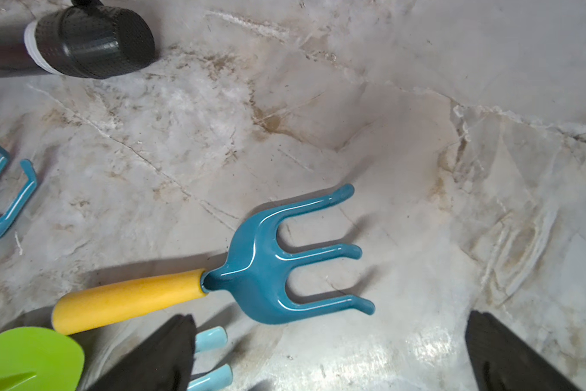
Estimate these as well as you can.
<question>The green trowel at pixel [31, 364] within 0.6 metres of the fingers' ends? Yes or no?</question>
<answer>Yes</answer>
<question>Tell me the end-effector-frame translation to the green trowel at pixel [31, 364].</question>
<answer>Left 0.223 metres, down 0.131 metres, forward 0.064 metres</answer>
